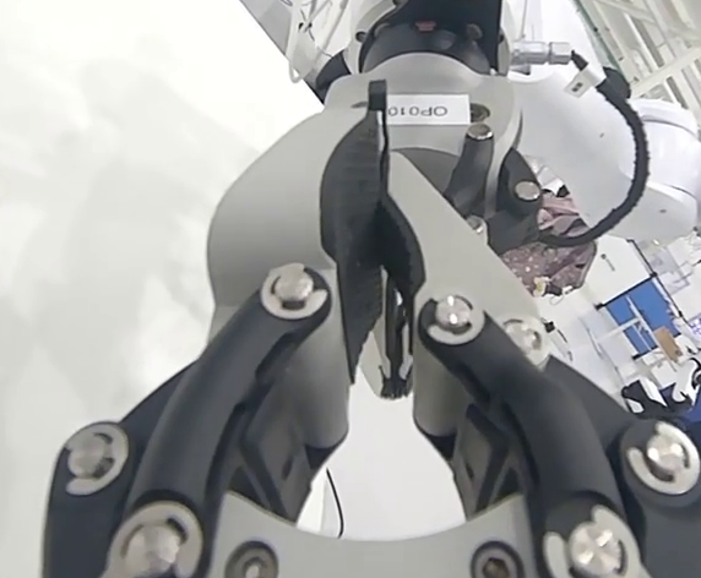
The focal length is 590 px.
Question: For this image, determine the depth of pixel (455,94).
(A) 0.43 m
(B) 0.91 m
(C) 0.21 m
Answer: C

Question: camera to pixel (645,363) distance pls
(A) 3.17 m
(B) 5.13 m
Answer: B

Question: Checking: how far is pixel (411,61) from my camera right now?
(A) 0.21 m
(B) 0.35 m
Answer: A

